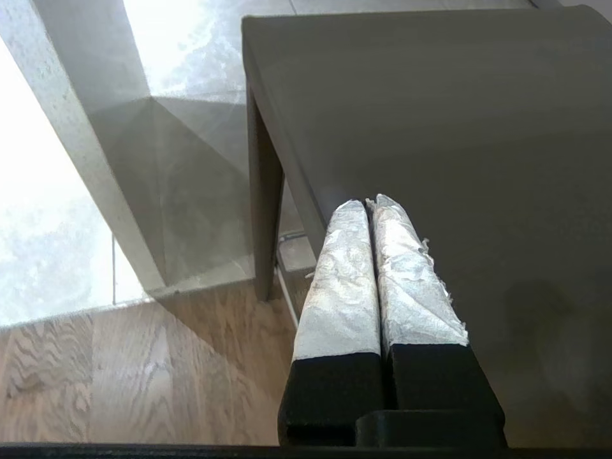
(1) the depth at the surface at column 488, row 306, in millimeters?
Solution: 243 mm, roughly.
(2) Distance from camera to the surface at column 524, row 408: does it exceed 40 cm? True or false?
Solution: false
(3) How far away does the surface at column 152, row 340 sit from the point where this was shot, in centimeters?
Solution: Approximately 77.9 cm.
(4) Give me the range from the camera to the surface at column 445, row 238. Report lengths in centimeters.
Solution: About 26.5 cm from the camera.
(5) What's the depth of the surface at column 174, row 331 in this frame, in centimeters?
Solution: Roughly 79.1 cm.
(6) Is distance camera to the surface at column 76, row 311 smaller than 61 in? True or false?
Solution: true
